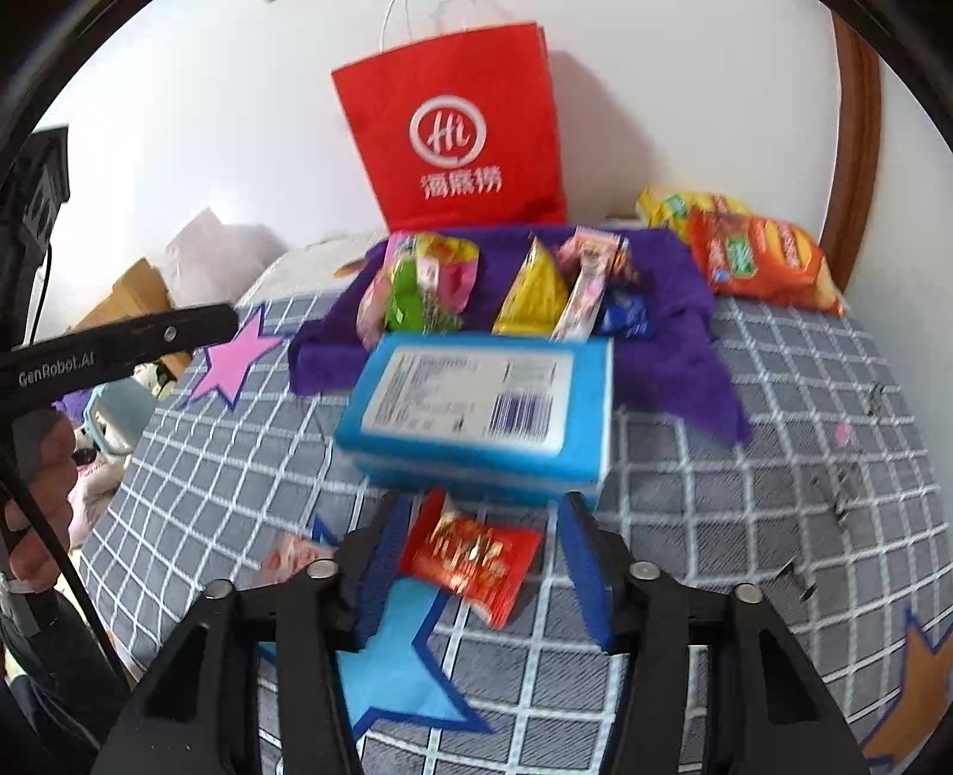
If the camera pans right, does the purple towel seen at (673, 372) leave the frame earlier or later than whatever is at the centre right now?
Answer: later
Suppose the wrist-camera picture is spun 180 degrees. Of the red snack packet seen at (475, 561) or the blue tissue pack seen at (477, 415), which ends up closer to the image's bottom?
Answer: the blue tissue pack
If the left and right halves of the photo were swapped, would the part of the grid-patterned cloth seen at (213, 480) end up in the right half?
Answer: yes
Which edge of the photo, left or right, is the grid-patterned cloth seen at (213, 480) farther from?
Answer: right
